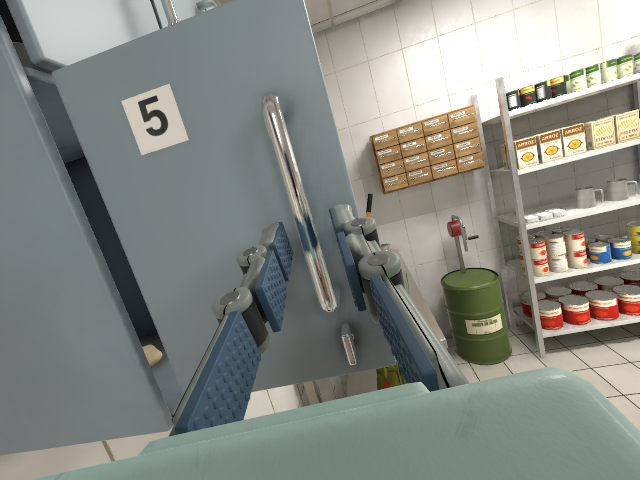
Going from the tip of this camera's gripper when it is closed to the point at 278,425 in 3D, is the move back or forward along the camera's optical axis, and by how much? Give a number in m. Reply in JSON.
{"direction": "back", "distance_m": 0.124}

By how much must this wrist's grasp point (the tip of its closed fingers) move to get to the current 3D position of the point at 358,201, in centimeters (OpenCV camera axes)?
(31.6, -31.4, 221.0)

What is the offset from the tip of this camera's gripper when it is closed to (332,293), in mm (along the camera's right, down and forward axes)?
(13, 32, 24)

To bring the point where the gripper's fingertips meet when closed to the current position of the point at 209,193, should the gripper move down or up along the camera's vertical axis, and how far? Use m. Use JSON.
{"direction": "up", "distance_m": 0.039}

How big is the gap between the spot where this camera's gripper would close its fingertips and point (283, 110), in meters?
0.095

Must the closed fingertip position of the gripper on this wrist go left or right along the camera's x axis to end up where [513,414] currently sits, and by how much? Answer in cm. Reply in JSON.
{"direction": "right", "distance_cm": 3.0}

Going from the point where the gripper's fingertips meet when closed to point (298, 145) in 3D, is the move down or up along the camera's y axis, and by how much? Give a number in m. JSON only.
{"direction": "up", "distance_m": 0.072}

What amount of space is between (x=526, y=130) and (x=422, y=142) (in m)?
0.797

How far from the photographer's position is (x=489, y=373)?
203.0 centimetres

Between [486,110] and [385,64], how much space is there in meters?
0.800

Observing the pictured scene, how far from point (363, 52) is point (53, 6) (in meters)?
2.302

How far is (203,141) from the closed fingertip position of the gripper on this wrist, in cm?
12.1

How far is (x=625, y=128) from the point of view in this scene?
66.88 inches

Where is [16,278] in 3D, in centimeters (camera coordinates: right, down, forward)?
(-25.3, 3.2, 24.6)

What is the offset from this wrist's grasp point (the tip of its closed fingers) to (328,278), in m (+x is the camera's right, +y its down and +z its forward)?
(0.011, 0.022, 0.022)

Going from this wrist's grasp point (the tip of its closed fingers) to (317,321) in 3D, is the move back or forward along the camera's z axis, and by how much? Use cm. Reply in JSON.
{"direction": "forward", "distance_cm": 7.0}

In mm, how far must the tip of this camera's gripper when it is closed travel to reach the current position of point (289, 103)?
107

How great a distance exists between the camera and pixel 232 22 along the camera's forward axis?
20.0 cm

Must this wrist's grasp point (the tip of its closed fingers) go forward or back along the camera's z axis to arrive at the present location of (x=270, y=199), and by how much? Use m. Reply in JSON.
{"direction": "forward", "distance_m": 0.053}

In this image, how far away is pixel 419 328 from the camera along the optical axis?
78 millimetres
